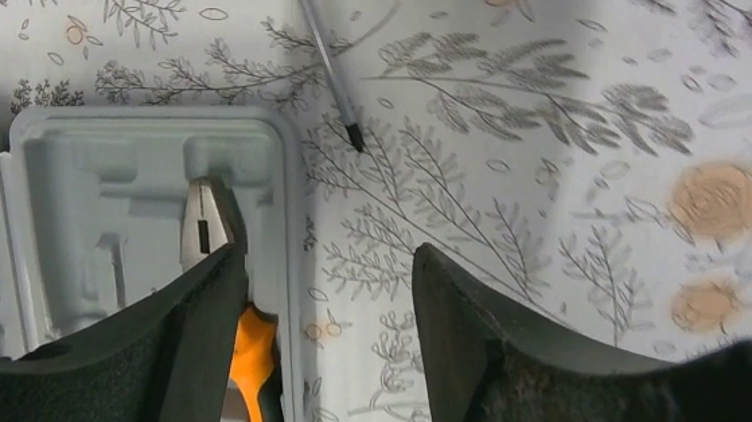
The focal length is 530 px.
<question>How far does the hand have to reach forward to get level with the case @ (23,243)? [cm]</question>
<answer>4.3cm</answer>
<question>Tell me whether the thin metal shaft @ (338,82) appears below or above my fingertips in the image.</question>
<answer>above</answer>
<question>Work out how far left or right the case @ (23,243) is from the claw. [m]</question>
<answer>0.130m to the left</answer>
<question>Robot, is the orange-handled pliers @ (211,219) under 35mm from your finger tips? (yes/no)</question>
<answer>no</answer>
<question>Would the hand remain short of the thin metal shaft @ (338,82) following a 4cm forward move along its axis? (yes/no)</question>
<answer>yes</answer>
